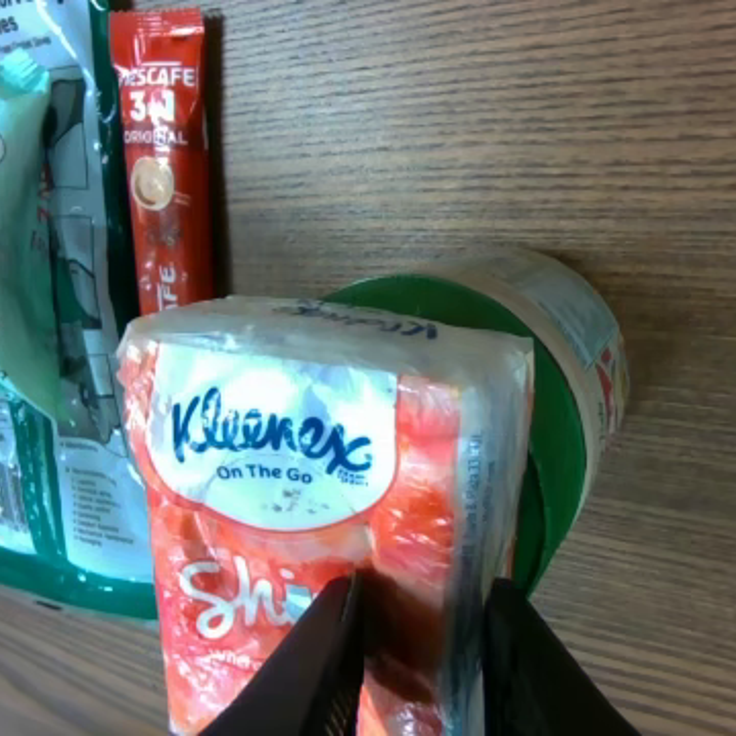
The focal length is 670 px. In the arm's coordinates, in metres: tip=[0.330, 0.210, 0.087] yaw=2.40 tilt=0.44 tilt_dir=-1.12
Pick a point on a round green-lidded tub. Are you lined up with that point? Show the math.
Round green-lidded tub: pixel (571, 379)
Spot straight below the gripper: (421, 609)
Gap right in the image ≈ 0.012 m
Gap up in the image ≈ 0.026 m
Image right, in the arm's axes = (cos(yaw), sin(yaw)) = (cos(2.40), sin(2.40)) = (-0.737, 0.675)
Image up, in the arm's axes = (-sin(yaw), cos(yaw)) = (-0.675, -0.737)
Move = gap right * image right + gap up * image up = 0.012 * (-0.737, 0.675) + 0.026 * (-0.675, -0.737) = (-0.026, -0.011) m
New position = tip + move = (0.330, 0.210) + (-0.026, -0.011) = (0.304, 0.199) m
Distance to move = sqrt((-0.026)^2 + (-0.011)^2) = 0.028 m
Lined up (within 0.02 m)? 0.028 >= 0.02, so no
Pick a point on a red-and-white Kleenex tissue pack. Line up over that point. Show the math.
Red-and-white Kleenex tissue pack: pixel (311, 461)
Spot straight below the gripper: (421, 609)
Gap right in the image ≈ -0.011 m
Gap up in the image ≈ 0.025 m
Image right, in the arm's axes = (cos(yaw), sin(yaw)) = (cos(2.40), sin(2.40)) = (-0.737, 0.675)
Image up, in the arm's axes = (-sin(yaw), cos(yaw)) = (-0.675, -0.737)
Move = gap right * image right + gap up * image up = -0.011 * (-0.737, 0.675) + 0.025 * (-0.675, -0.737) = (-0.009, -0.026) m
New position = tip + move = (0.330, 0.210) + (-0.009, -0.026) = (0.321, 0.184) m
Distance to move = sqrt((-0.009)^2 + (-0.026)^2) = 0.028 m
Lined up before moving (within 0.02 m)? 0.028 >= 0.02, so no
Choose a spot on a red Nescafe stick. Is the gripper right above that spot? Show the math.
Red Nescafe stick: pixel (164, 174)
Spot straight below the gripper: (421, 609)
Gap right in the image ≈ -0.128 m
Gap up in the image ≈ 0.062 m
Image right, in the arm's axes = (cos(yaw), sin(yaw)) = (cos(2.40), sin(2.40)) = (-0.737, 0.675)
Image up, in the arm's axes = (-sin(yaw), cos(yaw)) = (-0.675, -0.737)
Move = gap right * image right + gap up * image up = -0.128 * (-0.737, 0.675) + 0.062 * (-0.675, -0.737) = (0.052, -0.132) m
New position = tip + move = (0.330, 0.210) + (0.052, -0.132) = (0.382, 0.078) m
Distance to move = sqrt(0.052^2 + (-0.132)^2) = 0.142 m
Lined up (within 0.02 m)? 0.142 >= 0.02, so no
